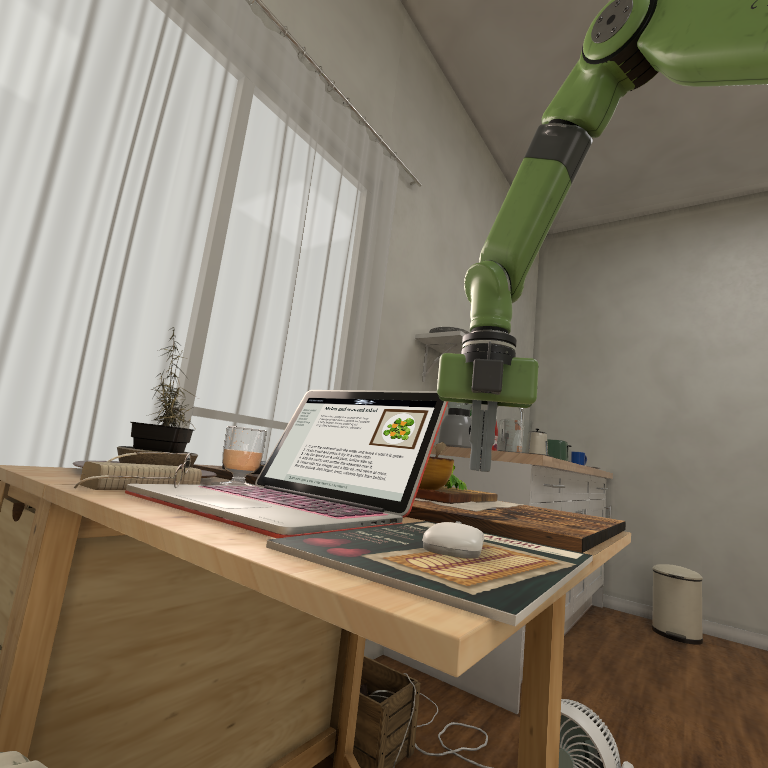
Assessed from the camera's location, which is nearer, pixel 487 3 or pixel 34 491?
pixel 34 491

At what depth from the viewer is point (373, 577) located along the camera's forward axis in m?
0.317

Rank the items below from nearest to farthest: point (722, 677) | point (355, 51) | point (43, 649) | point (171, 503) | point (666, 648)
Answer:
point (171, 503), point (43, 649), point (355, 51), point (722, 677), point (666, 648)

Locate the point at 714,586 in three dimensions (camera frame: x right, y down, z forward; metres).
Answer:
(2.043, 1.252, 2.658)

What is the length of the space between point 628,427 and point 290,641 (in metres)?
2.897

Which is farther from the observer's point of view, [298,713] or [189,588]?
[298,713]

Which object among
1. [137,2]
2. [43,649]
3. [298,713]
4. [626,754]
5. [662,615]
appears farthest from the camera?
[662,615]

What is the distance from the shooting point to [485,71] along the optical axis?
2284mm

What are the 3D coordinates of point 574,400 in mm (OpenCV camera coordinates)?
(1483, 128, 3347)

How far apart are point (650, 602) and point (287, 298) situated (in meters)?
3.049

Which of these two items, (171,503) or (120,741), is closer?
(171,503)

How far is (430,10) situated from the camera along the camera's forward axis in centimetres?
200.8

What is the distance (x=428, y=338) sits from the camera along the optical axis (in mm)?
2040

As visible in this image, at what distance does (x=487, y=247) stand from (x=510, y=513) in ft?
1.542

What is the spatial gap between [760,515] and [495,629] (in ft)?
10.750

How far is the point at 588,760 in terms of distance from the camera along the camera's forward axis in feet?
3.439

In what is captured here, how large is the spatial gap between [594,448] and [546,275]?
1.500m

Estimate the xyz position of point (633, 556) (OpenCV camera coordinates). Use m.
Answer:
(1.698, 1.174, 2.926)

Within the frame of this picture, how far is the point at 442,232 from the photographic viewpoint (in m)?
2.307

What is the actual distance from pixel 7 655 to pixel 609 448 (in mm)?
3349

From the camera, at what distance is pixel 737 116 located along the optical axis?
7.792 ft

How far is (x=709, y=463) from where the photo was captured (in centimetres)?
279.4

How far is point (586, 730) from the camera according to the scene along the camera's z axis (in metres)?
0.998
